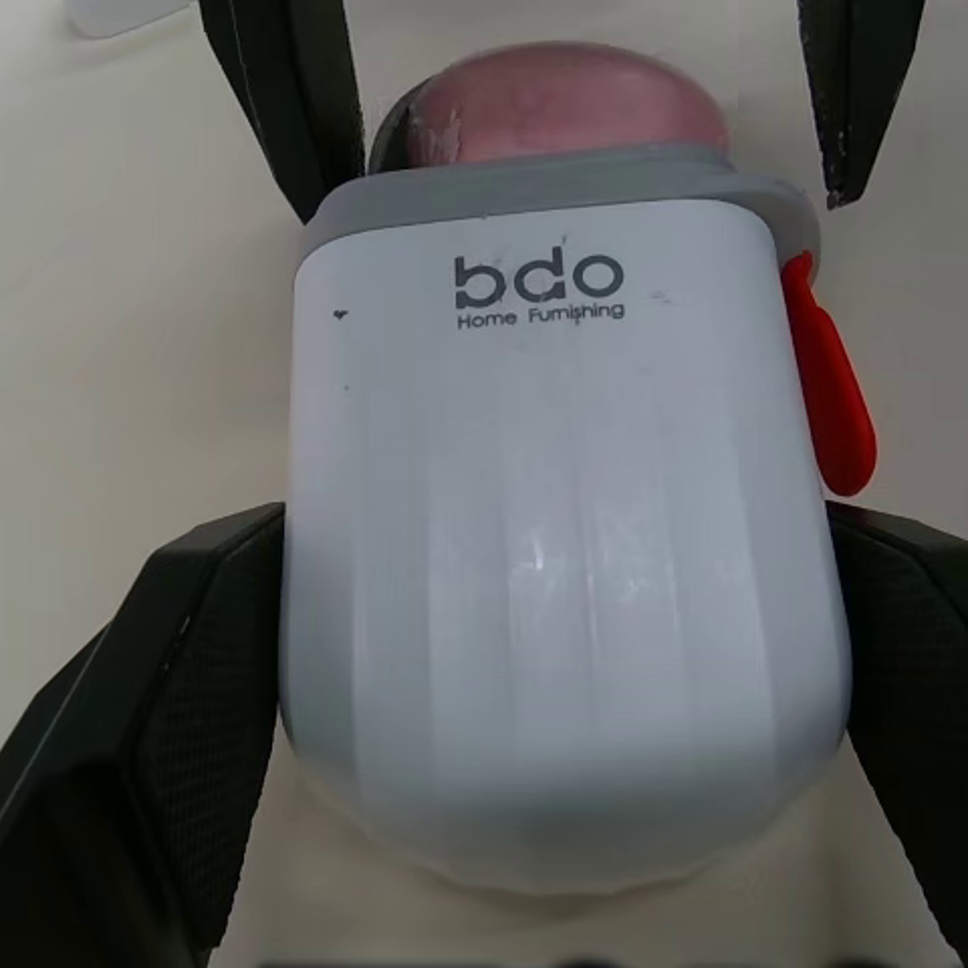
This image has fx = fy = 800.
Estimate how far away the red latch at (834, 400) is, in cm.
11.1
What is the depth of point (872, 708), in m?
0.083
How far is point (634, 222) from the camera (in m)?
0.092
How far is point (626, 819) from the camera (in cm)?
7.0
